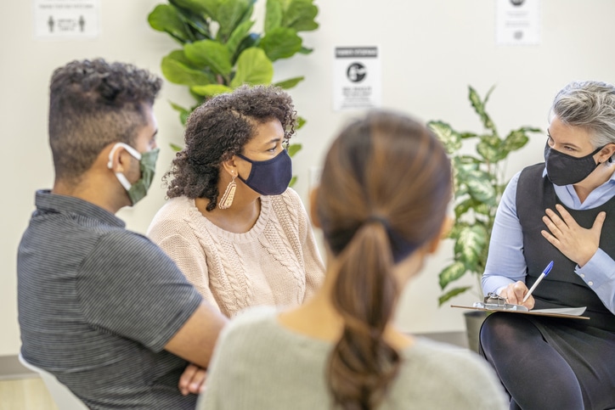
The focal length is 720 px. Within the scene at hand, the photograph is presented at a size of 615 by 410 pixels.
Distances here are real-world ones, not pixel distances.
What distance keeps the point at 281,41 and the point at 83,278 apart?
2.46 metres

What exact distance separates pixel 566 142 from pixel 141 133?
1386 millimetres

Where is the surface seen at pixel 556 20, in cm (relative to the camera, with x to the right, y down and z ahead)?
(143, -105, 412)

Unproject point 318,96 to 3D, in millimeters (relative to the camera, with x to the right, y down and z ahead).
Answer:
(64, -603, 4004)

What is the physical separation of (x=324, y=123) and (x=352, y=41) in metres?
0.48

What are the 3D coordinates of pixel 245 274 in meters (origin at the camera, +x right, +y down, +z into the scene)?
(-0.18, 0.21, 2.15)

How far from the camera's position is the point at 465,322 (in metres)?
3.95

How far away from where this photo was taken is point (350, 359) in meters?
0.96

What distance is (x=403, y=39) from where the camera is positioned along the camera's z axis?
402cm

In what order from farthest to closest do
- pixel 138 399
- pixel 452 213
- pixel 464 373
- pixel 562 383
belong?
1. pixel 452 213
2. pixel 562 383
3. pixel 138 399
4. pixel 464 373

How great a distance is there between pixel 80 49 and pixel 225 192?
2.01 meters

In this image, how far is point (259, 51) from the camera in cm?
347

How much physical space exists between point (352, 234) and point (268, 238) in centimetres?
129

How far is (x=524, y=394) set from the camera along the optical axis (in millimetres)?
2051

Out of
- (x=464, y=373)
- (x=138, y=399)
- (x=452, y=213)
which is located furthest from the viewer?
(x=452, y=213)

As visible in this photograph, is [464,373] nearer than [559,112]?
Yes

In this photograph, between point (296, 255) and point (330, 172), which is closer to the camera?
point (330, 172)

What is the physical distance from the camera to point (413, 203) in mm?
987

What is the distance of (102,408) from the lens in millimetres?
1442

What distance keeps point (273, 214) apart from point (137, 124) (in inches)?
36.0

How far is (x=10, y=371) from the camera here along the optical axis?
12.7 feet

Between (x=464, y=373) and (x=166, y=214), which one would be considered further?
(x=166, y=214)

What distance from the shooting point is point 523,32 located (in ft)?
13.5
